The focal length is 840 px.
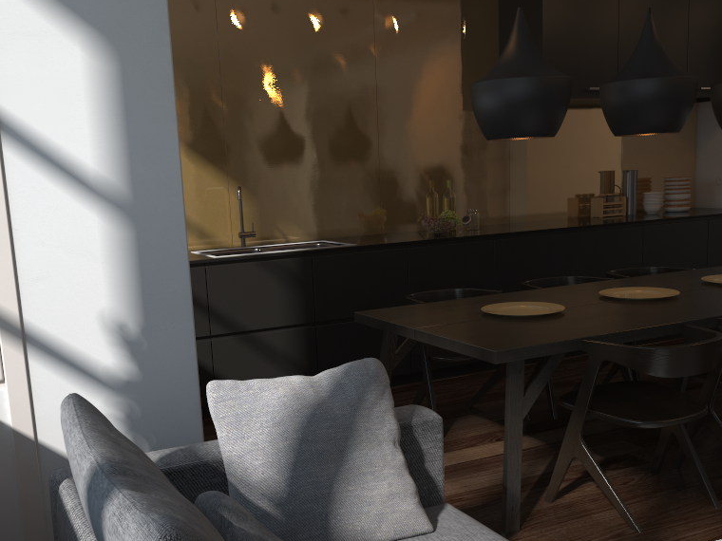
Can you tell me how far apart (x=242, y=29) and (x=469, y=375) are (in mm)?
2568

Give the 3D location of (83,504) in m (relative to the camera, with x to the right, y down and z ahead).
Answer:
(-0.47, 0.40, 1.38)

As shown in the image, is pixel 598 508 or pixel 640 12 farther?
pixel 640 12

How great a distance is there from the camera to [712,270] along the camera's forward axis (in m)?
4.72

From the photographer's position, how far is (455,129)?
600 centimetres

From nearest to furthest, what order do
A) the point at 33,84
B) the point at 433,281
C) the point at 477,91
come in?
the point at 33,84 < the point at 477,91 < the point at 433,281

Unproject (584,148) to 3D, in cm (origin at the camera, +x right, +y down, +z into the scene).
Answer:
(170, -92, 654)

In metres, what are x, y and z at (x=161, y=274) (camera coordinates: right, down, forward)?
(-0.54, 0.01, 2.27)

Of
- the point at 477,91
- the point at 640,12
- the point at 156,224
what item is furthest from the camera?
the point at 640,12

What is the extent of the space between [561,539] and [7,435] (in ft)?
6.19

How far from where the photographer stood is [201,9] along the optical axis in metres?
5.12

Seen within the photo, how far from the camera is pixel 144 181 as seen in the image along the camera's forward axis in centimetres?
223

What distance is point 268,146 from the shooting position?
5381 millimetres

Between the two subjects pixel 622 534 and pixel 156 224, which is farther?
pixel 622 534

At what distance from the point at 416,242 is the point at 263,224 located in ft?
3.31

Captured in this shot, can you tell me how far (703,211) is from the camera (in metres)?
6.62

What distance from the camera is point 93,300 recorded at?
2.19 metres

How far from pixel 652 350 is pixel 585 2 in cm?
362

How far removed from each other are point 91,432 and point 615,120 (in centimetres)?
297

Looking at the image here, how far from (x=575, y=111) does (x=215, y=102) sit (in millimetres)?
2798

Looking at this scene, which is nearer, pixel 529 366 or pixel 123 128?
pixel 123 128

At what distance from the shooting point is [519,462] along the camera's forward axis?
9.91ft

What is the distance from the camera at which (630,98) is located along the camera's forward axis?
3.71 m
